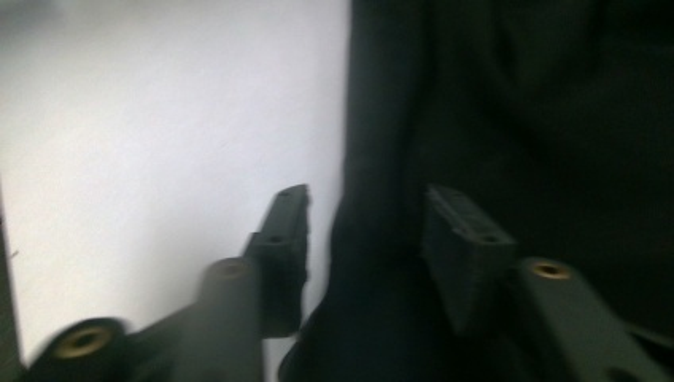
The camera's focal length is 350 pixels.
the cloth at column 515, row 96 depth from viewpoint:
15.9 cm
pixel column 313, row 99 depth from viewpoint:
16.5 cm
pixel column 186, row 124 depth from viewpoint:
16.2 cm
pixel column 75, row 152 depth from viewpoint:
16.3 cm
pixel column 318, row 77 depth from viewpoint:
17.2 cm
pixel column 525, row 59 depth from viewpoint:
16.9 cm
